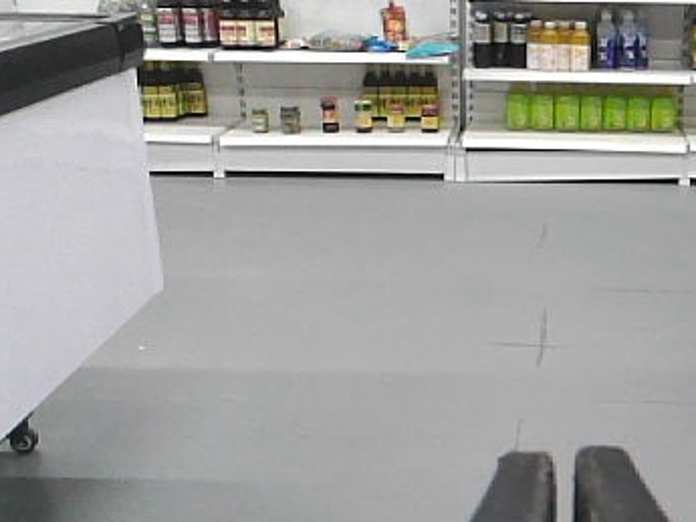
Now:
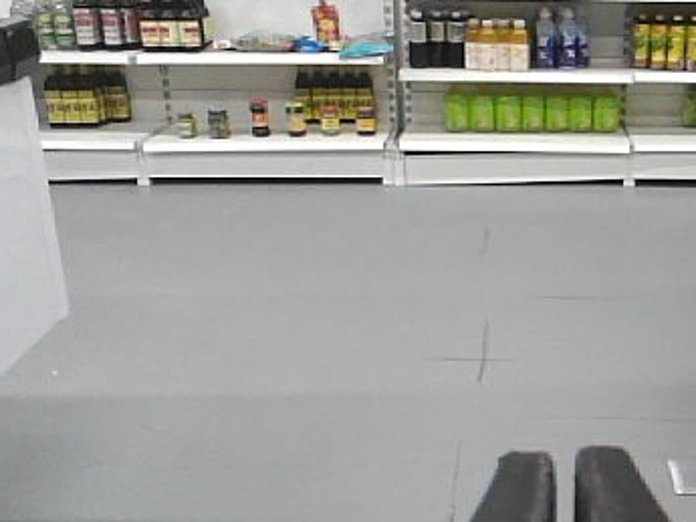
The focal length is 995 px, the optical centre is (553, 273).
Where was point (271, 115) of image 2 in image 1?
[340, 112]
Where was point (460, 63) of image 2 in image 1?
[523, 63]
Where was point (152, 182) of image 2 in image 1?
[227, 174]
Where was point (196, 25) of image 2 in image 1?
[272, 24]
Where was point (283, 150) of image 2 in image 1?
[351, 145]
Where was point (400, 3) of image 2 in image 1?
[466, 4]
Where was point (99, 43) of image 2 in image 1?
[180, 41]
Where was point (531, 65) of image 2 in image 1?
[591, 66]
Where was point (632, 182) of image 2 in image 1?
[687, 181]
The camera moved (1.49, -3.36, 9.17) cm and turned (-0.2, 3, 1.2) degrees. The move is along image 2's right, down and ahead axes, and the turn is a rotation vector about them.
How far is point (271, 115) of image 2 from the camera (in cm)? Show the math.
Match in image 1: (340, 112)
Lens distortion: small
Without the rotation = (340, 112) rotated by (0.2, -3, -1.2) degrees = (281, 111)
Parallax in x = 281 - 271 = 10 px
Pixels from centre = 281 - 553 = -272 px
Depth = (focal length × move right - pixels from centre × move ahead) / parallax = (995 × 1.49 - (-272) × 9.17) / 10 = (1482.55 - (-2494.24)) / 10 = 3976.79 / 10 = 397.7 cm
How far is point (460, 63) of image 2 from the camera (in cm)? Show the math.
Match in image 1: (523, 63)
Lens distortion: small
Without the rotation = (523, 63) rotated by (0.2, -3, -1.2) degrees = (466, 60)
Parallax in x = 466 - 460 = 6 px, too small to triangulate
Depth ≈ 381.6 cm
